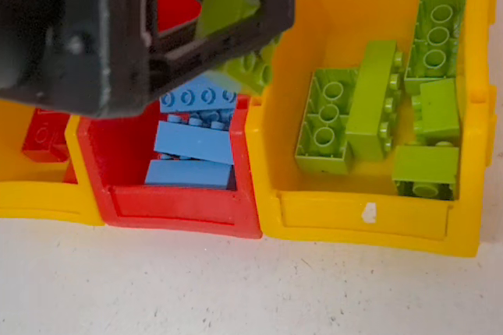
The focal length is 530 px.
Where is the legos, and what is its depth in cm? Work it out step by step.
Location: (373, 100)
Edges: (363, 160), (388, 40)
Apparent size = √((388 − 363)² + (160 − 40)²) = 123 px
True size ≈ 7.2 cm
Depth = focal length × true size / apparent size = 530 × 7.2 / 123 = 31.0 cm
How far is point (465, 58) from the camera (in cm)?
25.6
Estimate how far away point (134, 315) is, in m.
0.367
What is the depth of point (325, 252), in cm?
33.0
